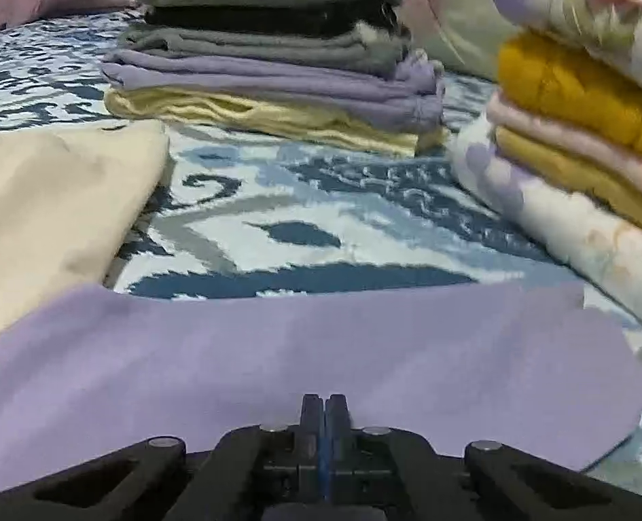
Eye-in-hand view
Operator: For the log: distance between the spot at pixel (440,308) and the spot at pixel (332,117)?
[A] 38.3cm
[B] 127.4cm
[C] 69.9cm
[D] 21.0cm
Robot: D
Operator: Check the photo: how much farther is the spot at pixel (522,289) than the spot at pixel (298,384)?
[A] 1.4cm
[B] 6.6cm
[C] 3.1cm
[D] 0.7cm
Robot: B
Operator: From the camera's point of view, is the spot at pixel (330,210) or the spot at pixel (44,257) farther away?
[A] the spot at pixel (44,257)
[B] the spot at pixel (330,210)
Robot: B
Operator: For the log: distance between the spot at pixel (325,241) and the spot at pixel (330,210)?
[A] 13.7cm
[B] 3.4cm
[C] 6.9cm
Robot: B
